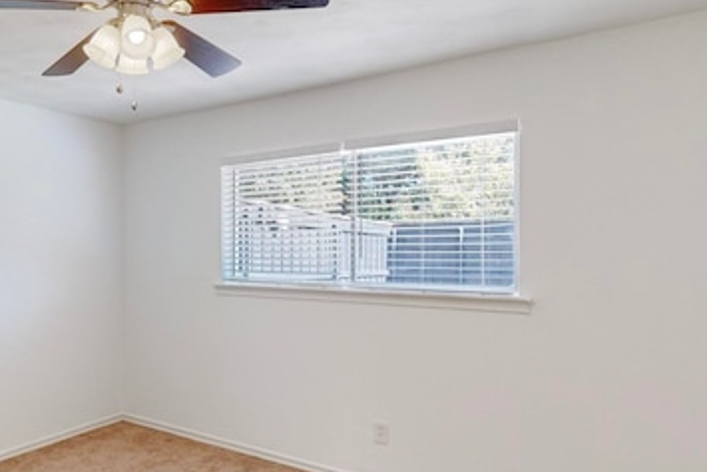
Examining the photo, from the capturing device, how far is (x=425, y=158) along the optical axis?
129 inches

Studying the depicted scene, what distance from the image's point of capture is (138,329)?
430 cm

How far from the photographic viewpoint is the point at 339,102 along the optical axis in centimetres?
350

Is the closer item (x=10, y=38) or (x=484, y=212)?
(x=10, y=38)

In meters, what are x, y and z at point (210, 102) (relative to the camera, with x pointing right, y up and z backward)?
(-0.95, 0.88, -3.76)

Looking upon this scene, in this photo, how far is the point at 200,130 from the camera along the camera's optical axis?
4.00 metres

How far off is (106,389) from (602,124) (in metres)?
3.66

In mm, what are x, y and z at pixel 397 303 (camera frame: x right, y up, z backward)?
(219, -371, -3316)

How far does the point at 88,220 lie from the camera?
13.4ft

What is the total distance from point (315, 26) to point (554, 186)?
1.33 meters

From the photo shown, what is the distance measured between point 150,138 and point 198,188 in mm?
611

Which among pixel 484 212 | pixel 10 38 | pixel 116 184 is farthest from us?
pixel 116 184

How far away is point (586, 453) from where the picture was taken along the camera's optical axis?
2.87 metres

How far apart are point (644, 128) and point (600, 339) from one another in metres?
0.93

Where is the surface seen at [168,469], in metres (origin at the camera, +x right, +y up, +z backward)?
(-1.13, -1.42, -3.44)

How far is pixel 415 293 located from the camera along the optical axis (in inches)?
128

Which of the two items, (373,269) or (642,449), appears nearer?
(642,449)

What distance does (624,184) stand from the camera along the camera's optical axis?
2799 mm

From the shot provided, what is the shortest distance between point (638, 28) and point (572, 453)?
189 centimetres

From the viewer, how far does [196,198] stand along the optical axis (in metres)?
4.03

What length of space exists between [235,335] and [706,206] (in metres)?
2.62

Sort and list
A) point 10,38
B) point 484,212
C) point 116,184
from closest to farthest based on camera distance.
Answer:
point 10,38 < point 484,212 < point 116,184
